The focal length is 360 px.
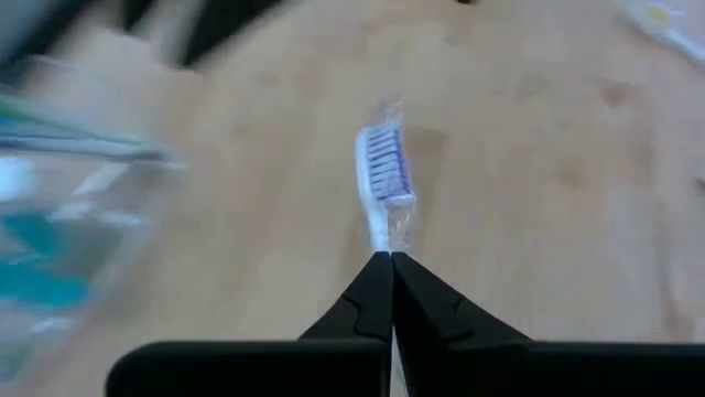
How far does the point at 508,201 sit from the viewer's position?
22.9 centimetres

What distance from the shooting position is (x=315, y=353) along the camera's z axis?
0.035 metres

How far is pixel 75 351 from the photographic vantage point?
20.4 cm

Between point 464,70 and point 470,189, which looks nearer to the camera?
point 470,189

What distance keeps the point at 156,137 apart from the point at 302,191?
0.123 metres

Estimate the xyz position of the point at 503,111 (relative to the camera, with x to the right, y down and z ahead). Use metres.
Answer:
(0.108, -0.065, 0.258)

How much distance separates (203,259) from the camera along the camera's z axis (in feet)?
0.733

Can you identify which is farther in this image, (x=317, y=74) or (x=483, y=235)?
(x=317, y=74)

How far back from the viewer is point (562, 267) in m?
0.209

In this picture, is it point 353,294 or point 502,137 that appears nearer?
point 353,294

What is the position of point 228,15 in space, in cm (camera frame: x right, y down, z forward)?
(-11.3, -16.6, 31.6)

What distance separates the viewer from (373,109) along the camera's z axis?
265 millimetres

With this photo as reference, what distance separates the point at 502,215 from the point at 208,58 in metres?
0.261

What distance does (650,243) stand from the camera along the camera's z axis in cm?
21.2

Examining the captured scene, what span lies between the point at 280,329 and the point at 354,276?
0.052 m

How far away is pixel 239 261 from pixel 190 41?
20.7 cm

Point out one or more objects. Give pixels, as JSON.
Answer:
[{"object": "white toothbrush", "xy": [383, 181]}]

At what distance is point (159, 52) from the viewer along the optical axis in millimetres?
303
